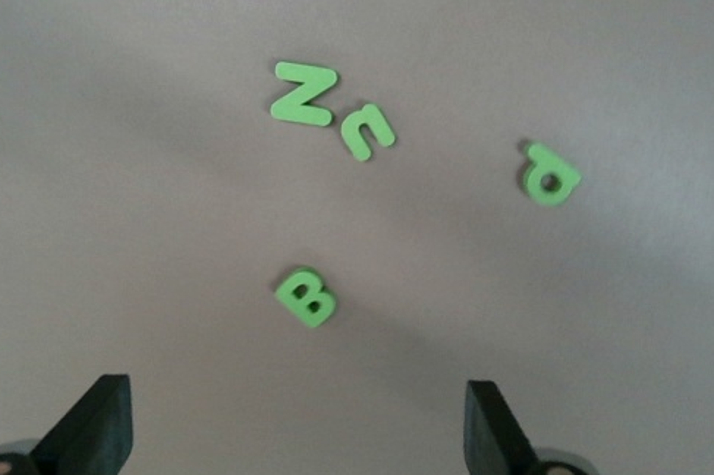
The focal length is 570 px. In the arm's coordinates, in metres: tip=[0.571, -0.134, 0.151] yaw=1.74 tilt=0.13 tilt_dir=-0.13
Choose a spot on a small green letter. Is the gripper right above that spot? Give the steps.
Small green letter: pixel (302, 292)
Spot straight below the gripper: (327, 242)
Error right in the image ≈ -0.015 m
Error up in the image ≈ -0.029 m
Image right, in the arm's axes = (cos(yaw), sin(yaw)) = (cos(1.74), sin(1.74)) = (-0.168, 0.986)
Image up, in the arm's axes = (-sin(yaw), cos(yaw)) = (-0.986, -0.168)
Move = error right · image right + error up · image up = -0.015 · (-0.168, 0.986) + (-0.029) · (-0.986, -0.168) = (0.031, -0.010) m
Goal = tip + move = (0.571, -0.134) + (0.031, -0.010) = (0.602, -0.144) m
Length of the move = √(0.031² + (-0.010)²) = 0.033 m
Lined up (within 0.02 m)? 0.033 ≥ 0.02, so no
